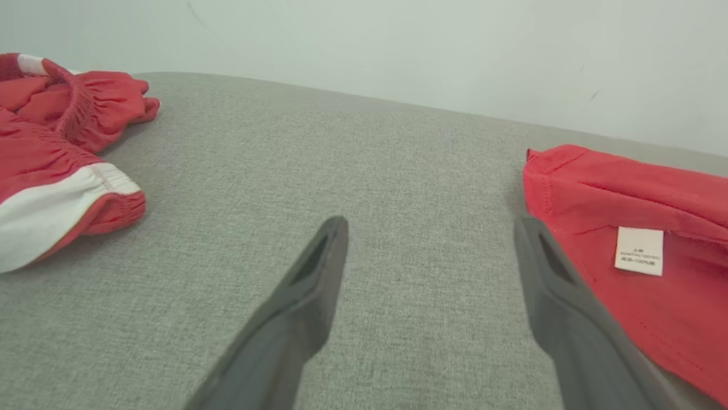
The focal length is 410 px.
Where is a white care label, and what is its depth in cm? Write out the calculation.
Position in the image: (640, 245)
Opposite edges: (617, 248), (663, 253)
Apparent span = sqrt((663 - 617)^2 + (253 - 248)^2) = 46 px
True span ≈ 2.6 cm
Depth = focal length * true span / apparent span = 410 * 2.6 / 46 = 23.2 cm
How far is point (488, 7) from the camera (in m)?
0.546
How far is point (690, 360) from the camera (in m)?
0.199
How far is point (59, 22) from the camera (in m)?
0.557
